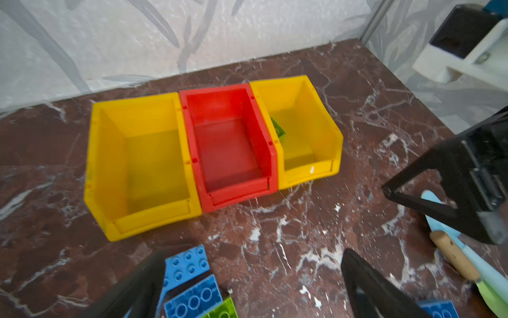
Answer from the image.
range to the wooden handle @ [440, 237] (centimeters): 28.8
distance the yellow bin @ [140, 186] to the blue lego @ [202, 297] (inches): 7.2
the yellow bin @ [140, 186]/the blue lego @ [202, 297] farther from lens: yellow bin
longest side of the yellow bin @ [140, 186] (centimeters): 18.4
